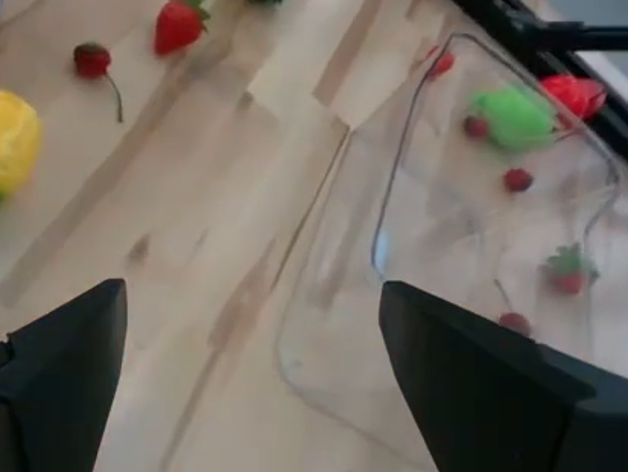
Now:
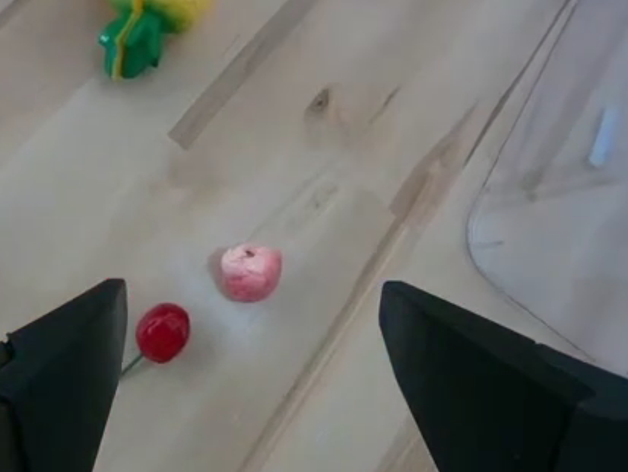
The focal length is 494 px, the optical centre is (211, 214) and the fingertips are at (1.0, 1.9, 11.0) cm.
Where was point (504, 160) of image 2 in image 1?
[302, 284]
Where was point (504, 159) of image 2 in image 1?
[302, 283]
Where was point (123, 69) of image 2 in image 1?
out of view
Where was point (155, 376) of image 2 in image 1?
out of view
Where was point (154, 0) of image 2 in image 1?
out of view
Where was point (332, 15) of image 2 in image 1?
[146, 172]
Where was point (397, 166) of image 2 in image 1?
[212, 301]
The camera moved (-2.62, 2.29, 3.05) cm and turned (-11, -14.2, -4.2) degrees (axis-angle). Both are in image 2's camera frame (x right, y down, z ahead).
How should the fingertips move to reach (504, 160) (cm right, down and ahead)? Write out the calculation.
In image 1: (302, 284)
Lens distortion: small
Corrected for the turn = (302, 284) rotated by (11, 14.2, 4.2) degrees = (434, 202)
Shift in x = 434 − 504 = -70 px
Pixels from centre = 434 − 211 = 223 px
Depth = (focal length × move right − pixels from centre × move ahead) ÷ shift = (494 × (-2.62) − 223 × 3.05) ÷ (-70) = (-1294.28 − 680.15) ÷ (-70) = -1974.43 ÷ (-70) = 28.2 cm
Right of the camera = (x − centre x) × depth ÷ focal length = (504 − 211) × 28.2 ÷ 494 = 16.7 cm
Down from the camera = (y − centre y) × depth ÷ focal length = (160 − 214) × 28.2 ÷ 494 = -3.1 cm
Offset = (right, down, depth) − fingertips = (16.7, -3.1, 28.2) − (1.0, 1.9, 11.0) = (15.7, -5.0, 17.2) cm
Is that point where the fingertips would close? no
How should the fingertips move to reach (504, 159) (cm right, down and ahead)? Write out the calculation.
In image 1: (302, 283)
Lens distortion: small
Corrected for the turn = (302, 283) rotated by (11, 14.2, 4.2) degrees = (434, 201)
Shift in x = 434 − 504 = -70 px
Pixels from centre = 434 − 211 = 223 px
Depth = (focal length × move right − pixels from centre × move ahead) ÷ shift = (494 × (-2.62) − 223 × 3.05) ÷ (-70) = (-1294.28 − 680.15) ÷ (-70) = -1974.43 ÷ (-70) = 28.2 cm
Right of the camera ≈ 16.9 cm
Down from the camera ≈ -3.2 cm
Offset = (right, down, depth) − fingertips = (16.9, -3.2, 28.2) − (1.0, 1.9, 11.0) = (15.9, -5.1, 17.2) cm
Is that point where the fingertips would close? no
